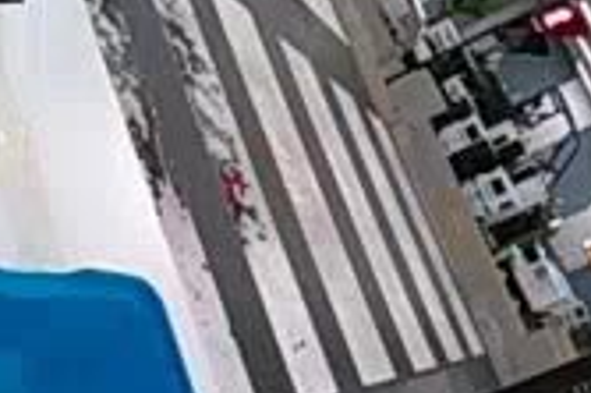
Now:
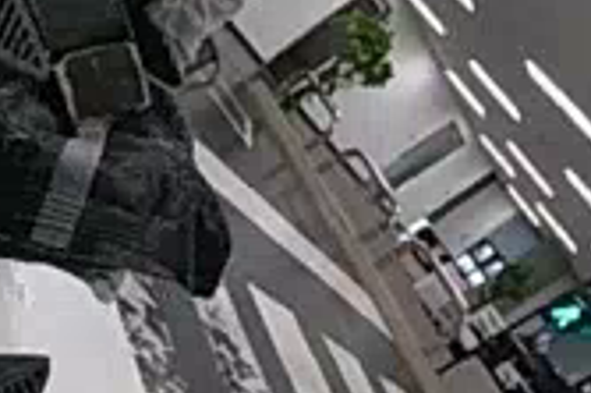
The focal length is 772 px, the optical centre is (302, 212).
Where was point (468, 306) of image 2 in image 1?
[427, 18]
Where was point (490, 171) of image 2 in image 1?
out of view
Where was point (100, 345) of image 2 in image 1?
[64, 26]
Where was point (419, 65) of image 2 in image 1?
out of view
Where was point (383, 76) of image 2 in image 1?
out of view
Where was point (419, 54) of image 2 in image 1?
out of view
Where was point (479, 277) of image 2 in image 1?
out of view
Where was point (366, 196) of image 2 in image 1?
out of view
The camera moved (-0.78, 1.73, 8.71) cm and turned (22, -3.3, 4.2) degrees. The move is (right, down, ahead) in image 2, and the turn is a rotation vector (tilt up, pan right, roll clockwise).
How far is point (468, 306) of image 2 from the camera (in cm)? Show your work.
Match in image 1: (427, 18)
Lens distortion: small
With the camera's turn undone = (427, 18) rotated by (-22, 3.3, -4.2) degrees = (467, 308)
Disparity in y = 308 - 306 = 2 px, too small to triangulate
Estimated depth ≈ 797.0 cm
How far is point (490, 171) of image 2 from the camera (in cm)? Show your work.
Match in image 1: out of view, so can't triangulate
Estimated depth ≈ 780.8 cm
